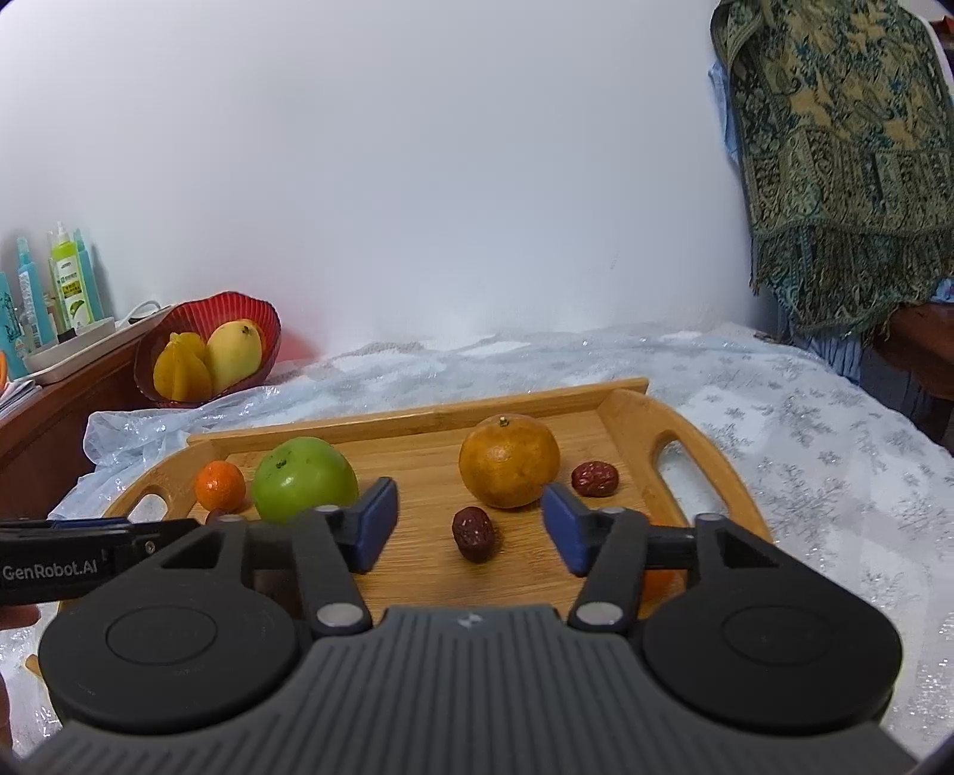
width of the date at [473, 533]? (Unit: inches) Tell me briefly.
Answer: Just about 0.8 in.
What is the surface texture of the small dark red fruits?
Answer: The small dark red fruits have a wrinkled surface.
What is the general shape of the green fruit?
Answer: Round, roughly spherical
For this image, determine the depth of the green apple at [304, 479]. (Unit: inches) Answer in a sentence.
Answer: It's 8.1 in away.
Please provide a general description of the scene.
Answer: A dark gripper with blue fingertips faces a wooden tray holding several fruits, on a table draped with a pale cloth. Behind it stand a red bowl of yellow fruit and some bottles on the left, while a patterned textile with a fringe hangs on the right. A plain, pale wall forms the background.
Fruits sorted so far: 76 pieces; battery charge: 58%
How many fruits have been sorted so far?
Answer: So far, 76 pieces of fruit have been sorted.
